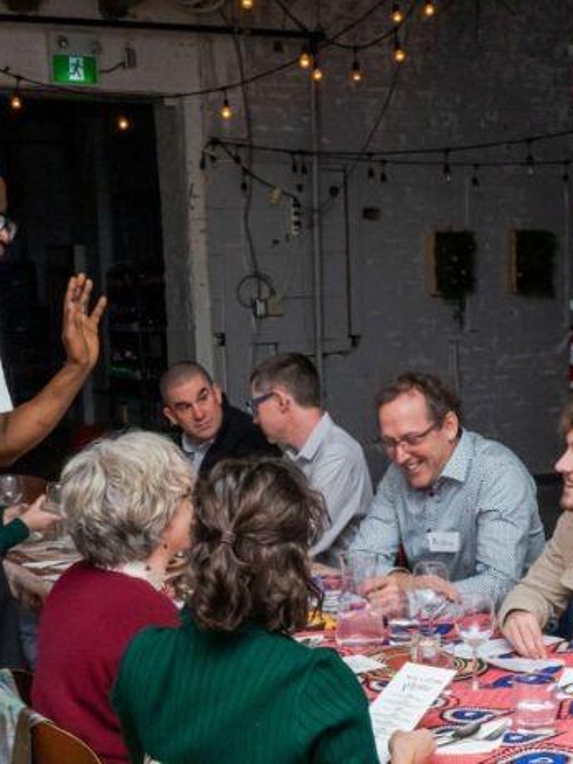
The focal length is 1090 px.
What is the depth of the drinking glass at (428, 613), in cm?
260.5
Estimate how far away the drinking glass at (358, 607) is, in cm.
249.4
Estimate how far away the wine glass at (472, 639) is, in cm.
248.8
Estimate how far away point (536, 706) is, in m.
1.950
